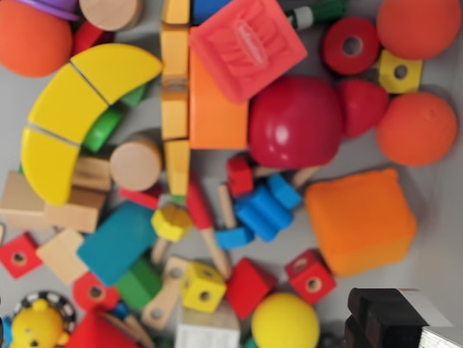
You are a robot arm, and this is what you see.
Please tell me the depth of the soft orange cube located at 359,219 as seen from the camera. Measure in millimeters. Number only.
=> 379
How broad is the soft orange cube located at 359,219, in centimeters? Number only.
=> 8
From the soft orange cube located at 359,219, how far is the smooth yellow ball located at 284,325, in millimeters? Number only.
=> 117
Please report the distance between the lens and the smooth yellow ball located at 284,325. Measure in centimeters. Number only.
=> 40
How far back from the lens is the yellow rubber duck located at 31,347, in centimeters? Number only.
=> 43
